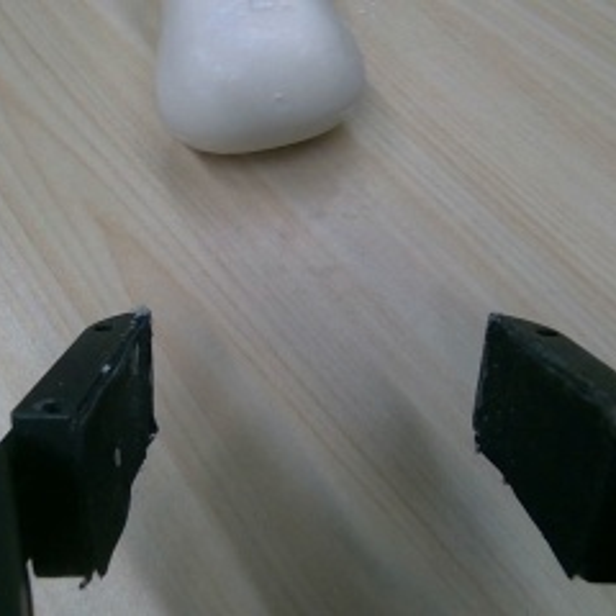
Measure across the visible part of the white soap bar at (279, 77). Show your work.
Actual span: about 5.0 cm
Edges: (157, 77), (363, 77)
Span in the image = 363 - 157 = 206 px
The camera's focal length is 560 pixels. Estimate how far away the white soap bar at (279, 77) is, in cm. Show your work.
Distance from the camera = focal length * actual span / span in the image = 560 * 5.0 / 206 = 13.6 cm
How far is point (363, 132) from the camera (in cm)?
15.4
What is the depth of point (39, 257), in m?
0.14
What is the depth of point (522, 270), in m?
0.14
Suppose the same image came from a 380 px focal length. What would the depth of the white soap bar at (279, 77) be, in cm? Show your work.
Distance from the camera = focal length * actual span / span in the image = 380 * 5.0 / 206 = 9.2 cm
